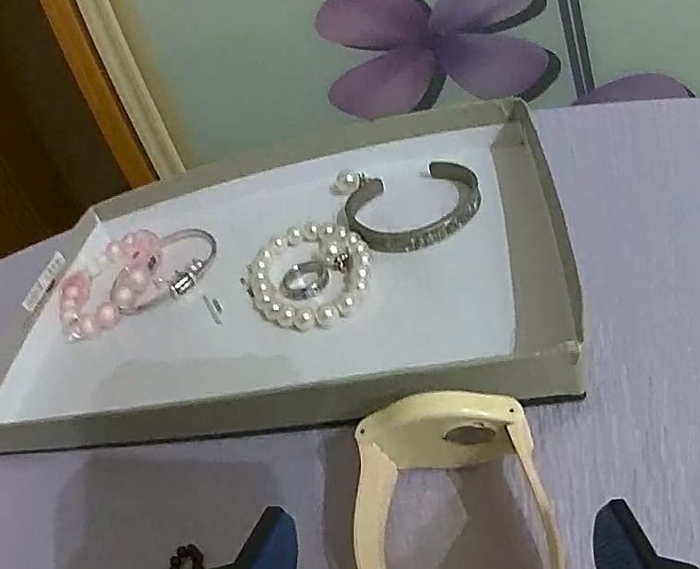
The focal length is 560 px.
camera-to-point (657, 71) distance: 60 cm
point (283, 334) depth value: 24 cm
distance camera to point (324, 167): 33 cm
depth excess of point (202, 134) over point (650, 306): 55 cm
